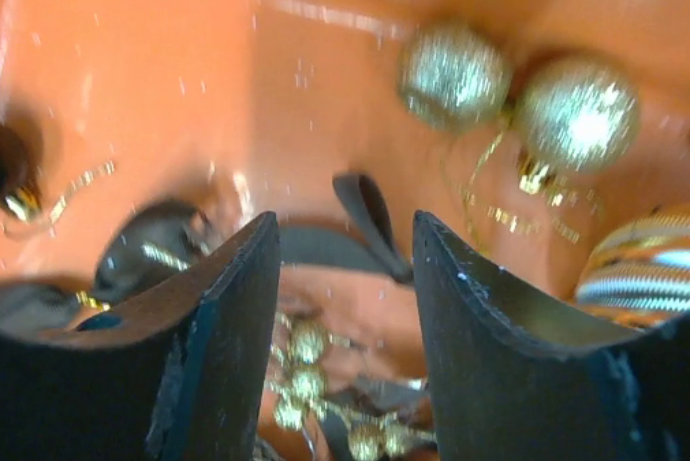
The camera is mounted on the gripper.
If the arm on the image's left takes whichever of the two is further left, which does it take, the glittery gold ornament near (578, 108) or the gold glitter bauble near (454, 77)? the gold glitter bauble
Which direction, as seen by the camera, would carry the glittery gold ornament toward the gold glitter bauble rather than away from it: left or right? left
